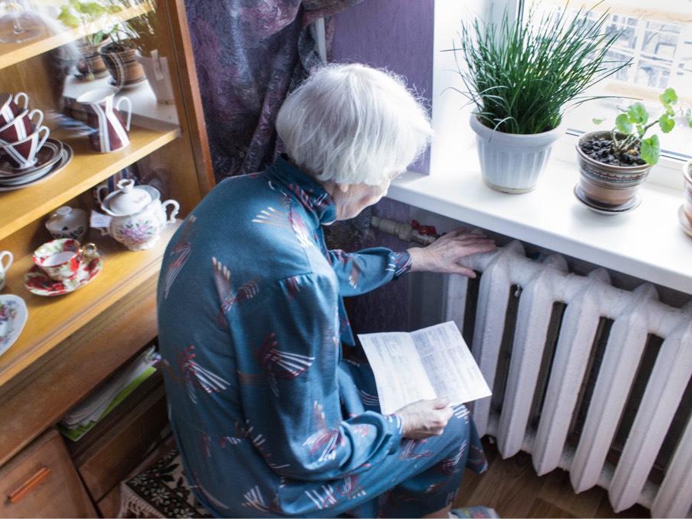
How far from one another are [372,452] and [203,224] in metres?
0.52

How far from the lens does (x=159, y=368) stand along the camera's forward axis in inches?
60.2

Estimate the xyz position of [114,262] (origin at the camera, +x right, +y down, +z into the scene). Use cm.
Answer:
(-53, 1, 147)

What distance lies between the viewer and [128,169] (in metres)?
1.44

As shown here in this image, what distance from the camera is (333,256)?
4.60 feet

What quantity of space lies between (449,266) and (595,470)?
1.95 feet

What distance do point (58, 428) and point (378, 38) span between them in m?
1.07

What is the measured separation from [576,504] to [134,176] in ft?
4.44

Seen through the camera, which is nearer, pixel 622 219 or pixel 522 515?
pixel 622 219

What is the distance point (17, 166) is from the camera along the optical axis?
4.11 ft

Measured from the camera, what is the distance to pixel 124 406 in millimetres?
1464

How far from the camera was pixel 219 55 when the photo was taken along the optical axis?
4.66 feet

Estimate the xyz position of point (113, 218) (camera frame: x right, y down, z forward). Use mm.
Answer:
(-523, -92, 1454)

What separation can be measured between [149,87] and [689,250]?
1127 millimetres

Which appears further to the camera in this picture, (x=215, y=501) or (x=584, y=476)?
(x=584, y=476)

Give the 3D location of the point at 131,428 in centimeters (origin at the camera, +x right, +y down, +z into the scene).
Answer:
(-48, 38, 144)

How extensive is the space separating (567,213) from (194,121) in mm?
804

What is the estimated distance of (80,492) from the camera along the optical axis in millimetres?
1378

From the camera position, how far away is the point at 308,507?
46.3 inches

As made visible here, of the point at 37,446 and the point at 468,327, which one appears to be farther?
the point at 468,327

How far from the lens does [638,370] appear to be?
151 cm
